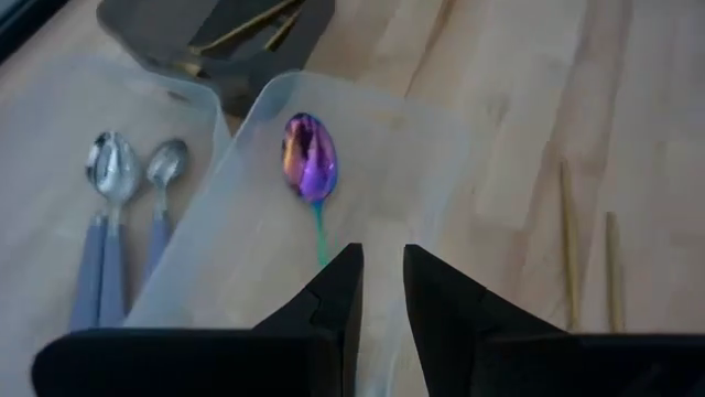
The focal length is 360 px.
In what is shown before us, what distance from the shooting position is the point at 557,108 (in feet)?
1.073

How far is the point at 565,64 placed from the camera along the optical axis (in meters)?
0.347

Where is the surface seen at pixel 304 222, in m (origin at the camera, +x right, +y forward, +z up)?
(-0.040, 0.285, -0.016)

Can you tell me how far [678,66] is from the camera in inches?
13.59

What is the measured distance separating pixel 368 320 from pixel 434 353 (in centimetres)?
18.5

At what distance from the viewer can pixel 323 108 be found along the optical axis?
32.7 cm

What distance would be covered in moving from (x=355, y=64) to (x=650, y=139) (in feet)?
0.907

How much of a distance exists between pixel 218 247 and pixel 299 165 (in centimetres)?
9.0

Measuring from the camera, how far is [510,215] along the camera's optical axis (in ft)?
0.941

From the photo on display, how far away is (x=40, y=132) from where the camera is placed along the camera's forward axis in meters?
0.320

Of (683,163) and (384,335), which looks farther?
(683,163)

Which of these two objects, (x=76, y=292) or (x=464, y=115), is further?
(x=464, y=115)

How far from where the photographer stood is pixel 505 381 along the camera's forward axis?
0.051 meters

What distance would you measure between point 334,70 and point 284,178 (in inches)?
4.86

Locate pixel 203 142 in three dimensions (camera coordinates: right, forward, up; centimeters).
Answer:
(-13.4, 31.4, 5.2)

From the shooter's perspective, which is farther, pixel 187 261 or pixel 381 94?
pixel 381 94

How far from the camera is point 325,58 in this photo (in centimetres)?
35.0
